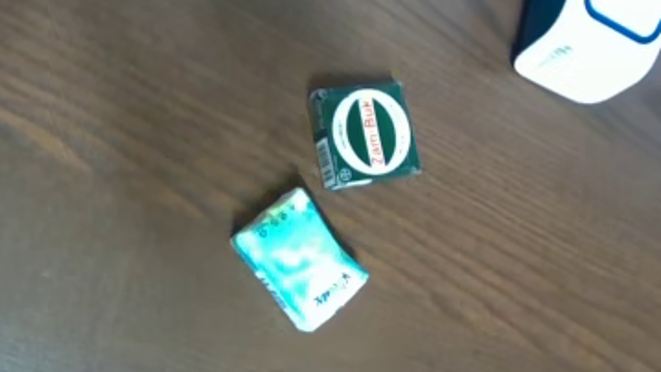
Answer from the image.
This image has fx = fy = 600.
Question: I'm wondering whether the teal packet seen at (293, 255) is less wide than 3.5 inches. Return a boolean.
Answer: True

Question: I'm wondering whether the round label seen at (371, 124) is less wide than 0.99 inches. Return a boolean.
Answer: False

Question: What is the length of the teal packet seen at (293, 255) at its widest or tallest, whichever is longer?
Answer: 3.0 inches

